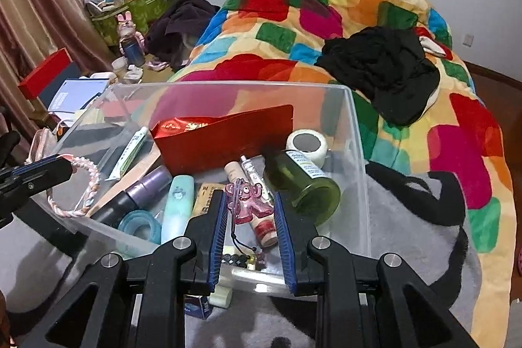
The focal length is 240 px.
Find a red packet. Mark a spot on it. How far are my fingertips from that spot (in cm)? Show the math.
Where the fingertips would meet: at (248, 205), depth ≈ 12.9 cm
Red packet: at (193, 145), depth ≈ 20.4 cm
Ahead = object depth - fingertip depth = 20.4 - 12.9 = 7.5 cm
Right of the fingertips ≈ -4.7 cm
Down from the fingertips ≈ -3.1 cm
Straight-line distance = sqrt(ahead^2 + right^2 + down^2) = sqrt(7.5^2 + (-4.7)^2 + (-3.1)^2) = 9.4 cm
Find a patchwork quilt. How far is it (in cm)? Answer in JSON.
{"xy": [270, 32], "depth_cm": 59.2}
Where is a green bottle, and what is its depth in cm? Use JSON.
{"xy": [315, 194], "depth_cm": 14.6}
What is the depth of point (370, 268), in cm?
6.5
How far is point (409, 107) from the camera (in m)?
0.408
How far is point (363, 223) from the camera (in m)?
0.102
